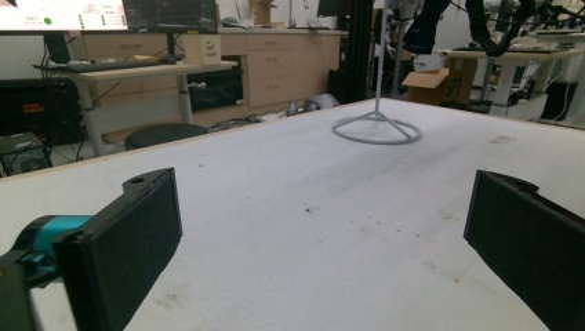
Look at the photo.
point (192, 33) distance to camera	5.9 feet.
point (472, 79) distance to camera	7.4 feet.
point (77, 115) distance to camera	6.9 feet.
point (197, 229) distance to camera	0.8 feet.
